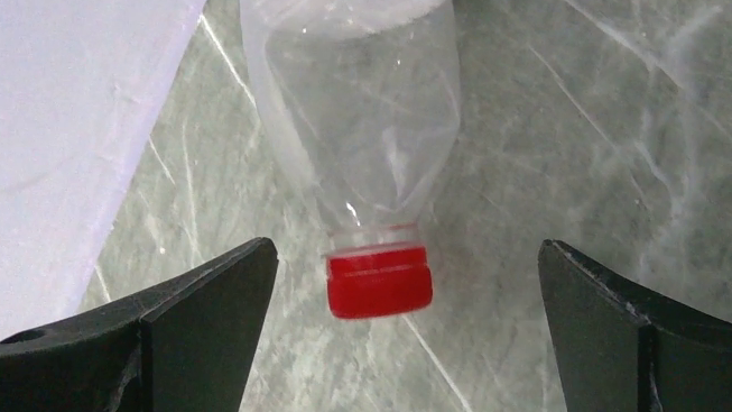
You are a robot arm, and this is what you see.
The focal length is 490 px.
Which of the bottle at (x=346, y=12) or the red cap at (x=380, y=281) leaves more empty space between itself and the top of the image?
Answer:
The red cap.
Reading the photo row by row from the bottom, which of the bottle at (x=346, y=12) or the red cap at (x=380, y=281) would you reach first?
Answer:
The red cap.
